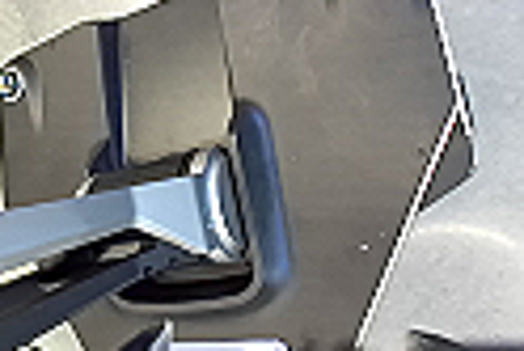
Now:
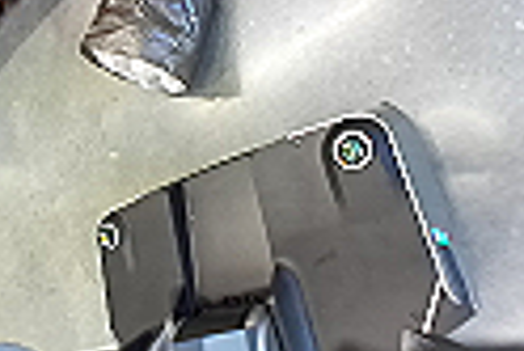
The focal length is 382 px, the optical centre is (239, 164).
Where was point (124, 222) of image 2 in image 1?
[34, 67]
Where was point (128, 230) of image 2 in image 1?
[38, 78]
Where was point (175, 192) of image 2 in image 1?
[107, 30]
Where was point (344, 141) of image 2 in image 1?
out of view
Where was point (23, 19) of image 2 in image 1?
out of view
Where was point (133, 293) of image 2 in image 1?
[39, 158]
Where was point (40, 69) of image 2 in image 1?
out of view
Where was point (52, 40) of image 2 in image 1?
out of view
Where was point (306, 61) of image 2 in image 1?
out of view
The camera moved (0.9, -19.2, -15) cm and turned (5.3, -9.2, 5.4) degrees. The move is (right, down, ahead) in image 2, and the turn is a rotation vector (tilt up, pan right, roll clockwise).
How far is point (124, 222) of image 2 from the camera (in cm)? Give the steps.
In image 1: (34, 67)
Lens distortion: small
Corrected for the turn = (34, 67) rotated by (-5.3, 9.2, -5.4) degrees = (104, 124)
Disparity in y = 124 - 222 = -98 px
Pixels from centre = 124 - 164 = -40 px
Depth = (focal length × move down - pixels from centre × move ahead) / disparity = (382 × (-19.2) - (-40) × (-15)) / (-98) = (-7334.4 - 600) / (-98) = -7934.4 / (-98) = 81.0 cm
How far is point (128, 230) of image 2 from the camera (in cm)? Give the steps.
In image 1: (38, 78)
Lens distortion: small
Corrected for the turn = (38, 78) rotated by (-5.3, 9.2, -5.4) degrees = (108, 134)
Disparity in y = 134 - 230 = -96 px
Pixels from centre = 134 - 164 = -30 px
Depth = (focal length × move down - pixels from centre × move ahead) / disparity = (382 × (-19.2) - (-30) × (-15)) / (-96) = (-7334.4 - 450) / (-96) = -7784.4 / (-96) = 81.1 cm
